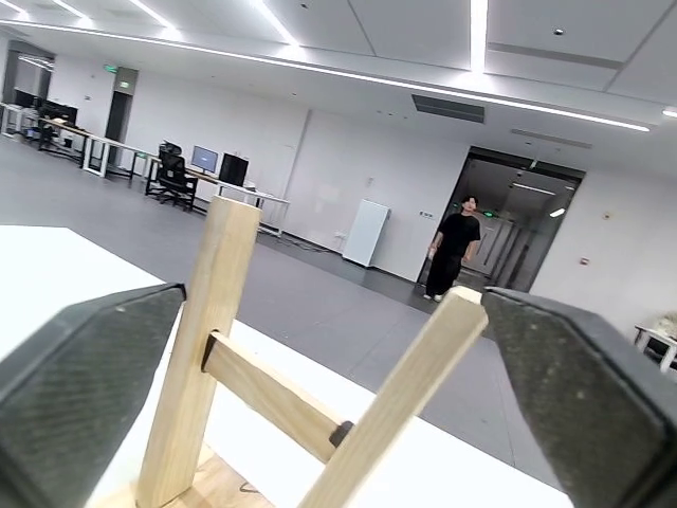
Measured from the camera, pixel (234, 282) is 23 centimeters away.
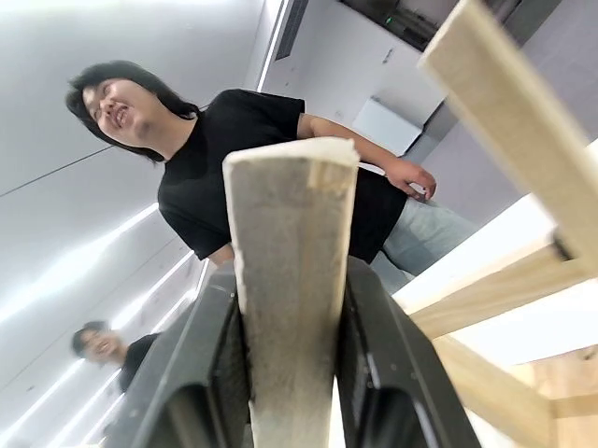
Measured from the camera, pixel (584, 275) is 12 centimeters away.
